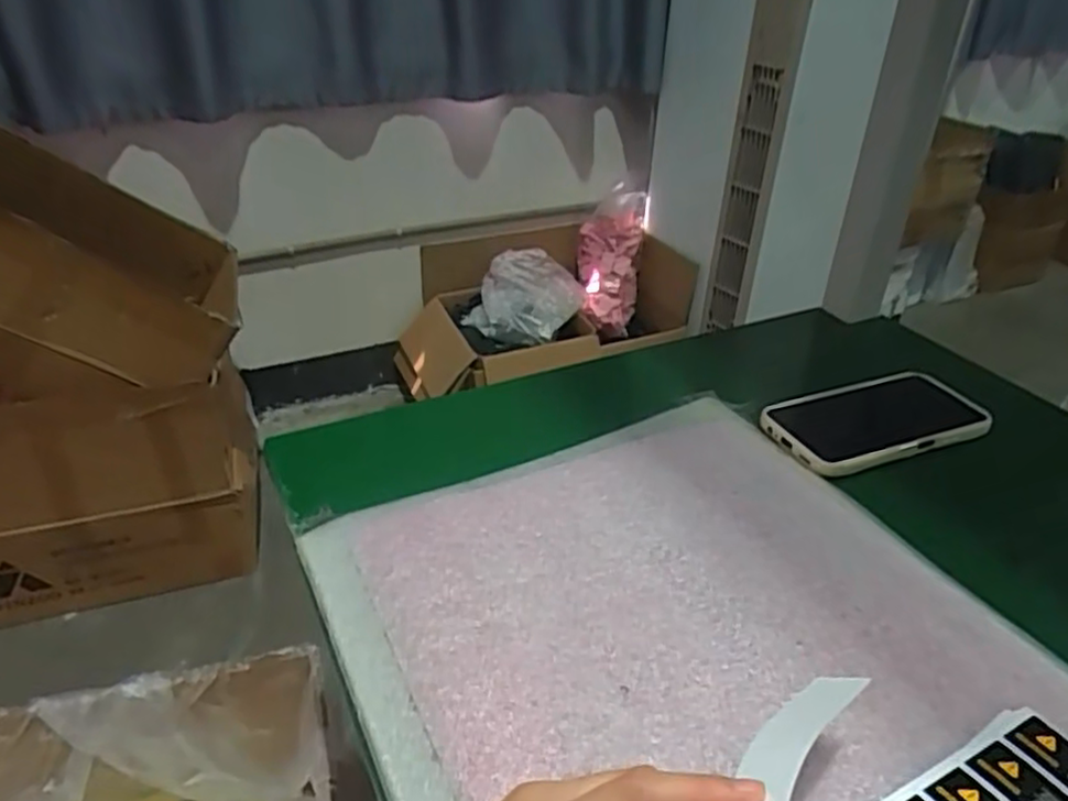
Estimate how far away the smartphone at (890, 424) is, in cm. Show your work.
Opposite edges: (780, 446), (970, 400)
Real size across the view ≈ 15.3 cm
Size in the image = sqrt((970 - 780)^2 + (446 - 400)^2) = 195 px
Focal length ≈ 750 px
Distance from the camera = focal length * real size / size in the image = 750 * 15.3 / 195 = 58.8 cm
